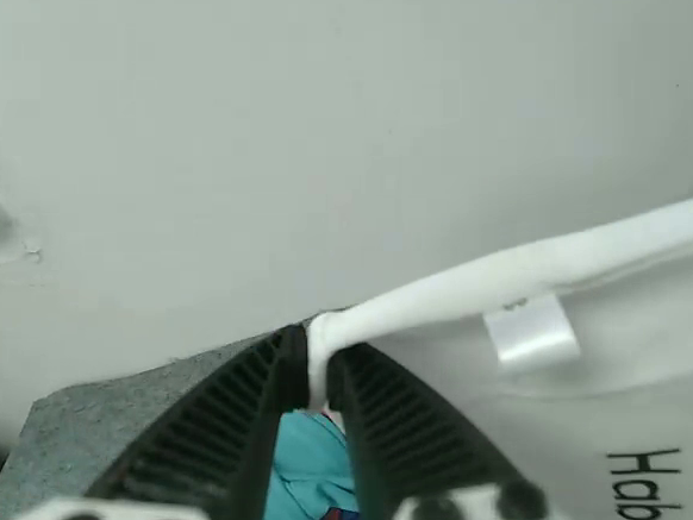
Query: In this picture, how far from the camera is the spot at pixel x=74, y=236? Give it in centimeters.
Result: 44.4cm
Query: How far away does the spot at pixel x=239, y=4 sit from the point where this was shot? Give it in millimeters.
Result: 335mm
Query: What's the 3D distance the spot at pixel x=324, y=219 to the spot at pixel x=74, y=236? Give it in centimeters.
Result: 20.7cm
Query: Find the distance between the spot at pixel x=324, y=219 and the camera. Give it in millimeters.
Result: 464mm
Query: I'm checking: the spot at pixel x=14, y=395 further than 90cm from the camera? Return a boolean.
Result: false
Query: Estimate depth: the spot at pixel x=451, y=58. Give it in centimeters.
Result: 37.1cm
